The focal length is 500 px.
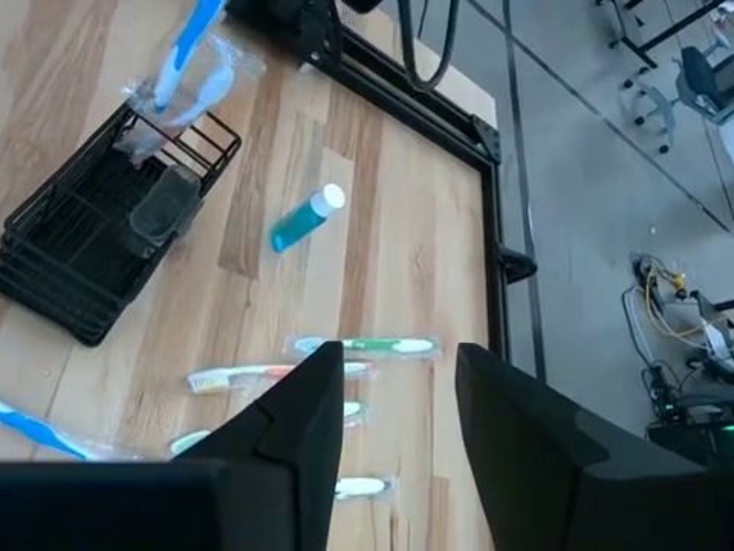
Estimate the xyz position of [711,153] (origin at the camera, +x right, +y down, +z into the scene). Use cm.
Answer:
(356.0, -125.4, 520.0)

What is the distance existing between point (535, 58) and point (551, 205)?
1165 mm

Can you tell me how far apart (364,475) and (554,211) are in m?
2.653

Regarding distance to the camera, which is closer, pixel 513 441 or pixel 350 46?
pixel 513 441

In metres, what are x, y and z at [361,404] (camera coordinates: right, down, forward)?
(-0.005, 0.123, 0.474)

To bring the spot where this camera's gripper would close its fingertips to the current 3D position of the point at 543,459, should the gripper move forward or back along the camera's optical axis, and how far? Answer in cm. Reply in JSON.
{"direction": "back", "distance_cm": 4.3}

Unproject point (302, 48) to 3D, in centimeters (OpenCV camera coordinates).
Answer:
(-7.2, -25.2, 54.8)

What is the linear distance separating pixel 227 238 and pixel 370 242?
0.560 ft

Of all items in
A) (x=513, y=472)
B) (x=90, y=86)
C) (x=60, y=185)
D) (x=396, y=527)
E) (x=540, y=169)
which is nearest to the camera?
(x=513, y=472)

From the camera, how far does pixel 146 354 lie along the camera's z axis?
1.195 ft

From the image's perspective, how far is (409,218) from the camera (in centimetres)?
60.6

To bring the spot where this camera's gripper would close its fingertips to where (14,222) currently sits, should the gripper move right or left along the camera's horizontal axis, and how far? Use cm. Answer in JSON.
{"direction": "left", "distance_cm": 19.0}

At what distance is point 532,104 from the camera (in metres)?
3.068

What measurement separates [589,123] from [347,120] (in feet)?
11.336

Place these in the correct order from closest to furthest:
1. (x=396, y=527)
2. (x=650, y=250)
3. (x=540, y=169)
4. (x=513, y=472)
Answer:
(x=513, y=472) → (x=396, y=527) → (x=540, y=169) → (x=650, y=250)

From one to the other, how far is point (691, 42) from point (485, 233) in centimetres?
507.8

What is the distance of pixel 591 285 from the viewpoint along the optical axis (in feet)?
9.213

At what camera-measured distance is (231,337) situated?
412mm

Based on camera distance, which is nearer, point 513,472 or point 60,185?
point 513,472

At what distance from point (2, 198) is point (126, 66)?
16.6 centimetres

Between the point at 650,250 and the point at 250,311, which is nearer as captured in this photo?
the point at 250,311

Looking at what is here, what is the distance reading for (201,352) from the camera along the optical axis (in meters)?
0.392

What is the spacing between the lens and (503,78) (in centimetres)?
292.6

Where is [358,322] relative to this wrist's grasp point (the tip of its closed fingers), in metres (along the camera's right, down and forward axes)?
(-0.016, 0.028, 0.395)

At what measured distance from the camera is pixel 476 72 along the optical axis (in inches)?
108.49

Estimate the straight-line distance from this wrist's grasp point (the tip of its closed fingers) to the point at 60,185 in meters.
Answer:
0.262

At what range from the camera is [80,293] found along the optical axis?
313mm
